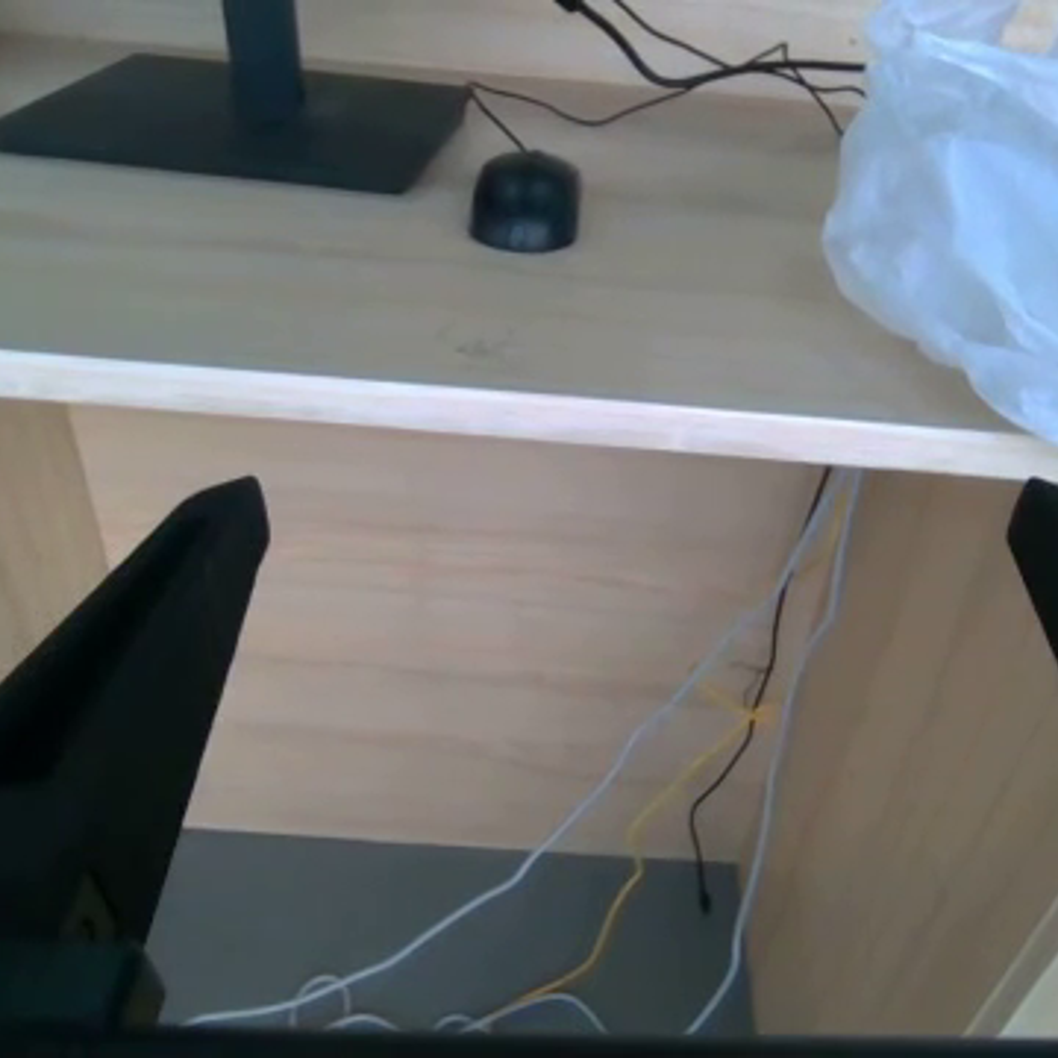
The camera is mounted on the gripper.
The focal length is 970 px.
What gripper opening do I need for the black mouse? Roughly 4.8 cm.
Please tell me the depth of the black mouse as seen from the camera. Roughly 44.1 cm.
